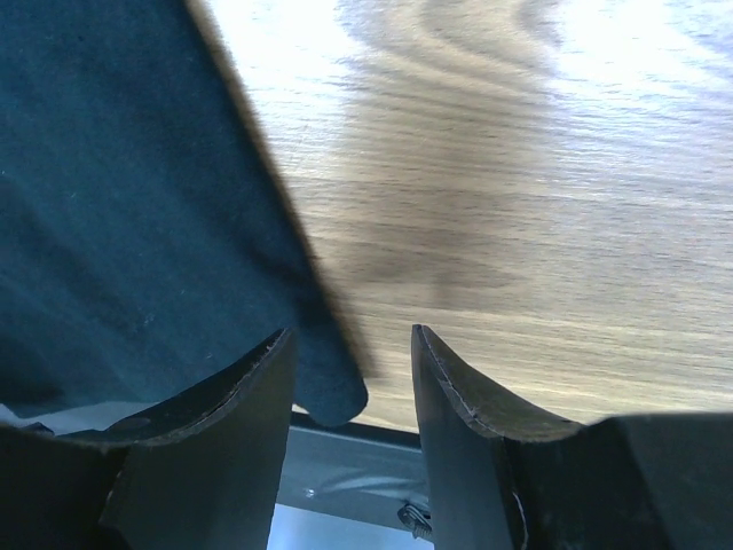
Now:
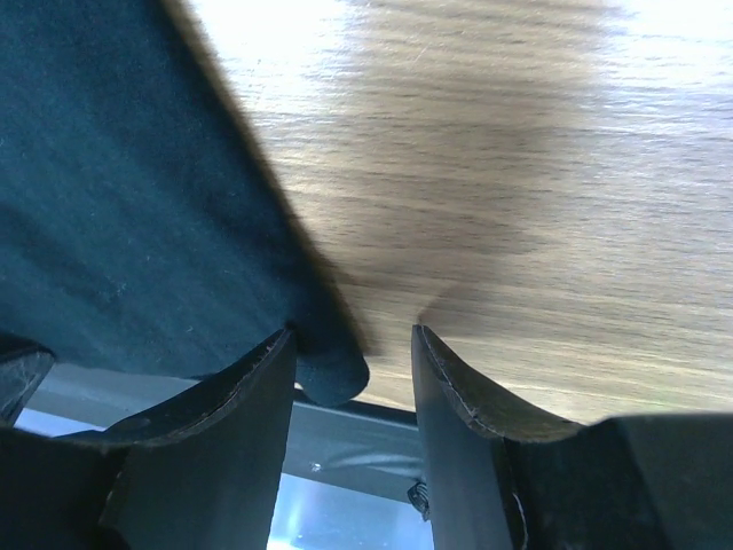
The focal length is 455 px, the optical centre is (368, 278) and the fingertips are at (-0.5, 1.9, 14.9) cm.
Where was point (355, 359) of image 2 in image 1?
[356, 381]
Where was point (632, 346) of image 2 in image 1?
[588, 363]
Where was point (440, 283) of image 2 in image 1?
[432, 312]
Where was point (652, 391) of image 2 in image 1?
[606, 402]
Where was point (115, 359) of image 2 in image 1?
[134, 387]
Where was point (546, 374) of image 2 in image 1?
[519, 390]
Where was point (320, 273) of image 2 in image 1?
[331, 304]
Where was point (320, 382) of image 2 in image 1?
[326, 404]
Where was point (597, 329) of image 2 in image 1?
[559, 349]
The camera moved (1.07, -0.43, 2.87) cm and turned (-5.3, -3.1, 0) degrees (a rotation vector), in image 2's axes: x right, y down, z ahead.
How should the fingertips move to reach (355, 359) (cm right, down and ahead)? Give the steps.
Same point in image 1: (356, 381)
Lens distortion: small
Without the rotation = (356, 381) rotated by (5.3, 3.1, 0) degrees = (381, 338)
Parallax in x = 381 - 355 = 26 px
Pixels from centre = 381 - 368 = 13 px
Depth = (focal length * move right - pixels from centre * move ahead) / parallax = (455 * 1.07 - 13 * 2.87) / 26 = (486.85 - 37.31) / 26 = 449.54 / 26 = 17.3 cm
Right of the camera = (x - centre x) * depth / focal length = (355 - 368) * 17.3 / 455 = -0.5 cm
Down from the camera = (y - centre y) * depth / focal length = (359 - 278) * 17.3 / 455 = 3.1 cm
From the fingertips = (right, down, depth) - fingertips = (-0.5, 3.1, 17.3) - (-0.5, 1.9, 14.9) = (0.0, 1.2, 2.4) cm
Between the fingers? no
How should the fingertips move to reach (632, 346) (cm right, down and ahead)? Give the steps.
Same point in image 1: (588, 363)
Lens distortion: small
Without the rotation = (588, 363) rotated by (5.3, 3.1, 0) degrees = (616, 322)
Parallax in y = 322 - 346 = -24 px
Pixels from centre = 322 - 278 = 44 px
Depth = (focal length * move down - pixels from centre * move ahead) / parallax = (455 * (-0.43) - 44 * 2.87) / (-24) = (-195.65 - 126.28) / (-24) = -321.93 / (-24) = 13.4 cm
Right of the camera = (x - centre x) * depth / focal length = (632 - 368) * 13.4 / 455 = 7.8 cm
Down from the camera = (y - centre y) * depth / focal length = (346 - 278) * 13.4 / 455 = 2.0 cm
From the fingertips = (right, down, depth) - fingertips = (7.8, 2.0, 13.4) - (-0.5, 1.9, 14.9) = (8.3, 0.1, -1.5) cm
Between the fingers? no
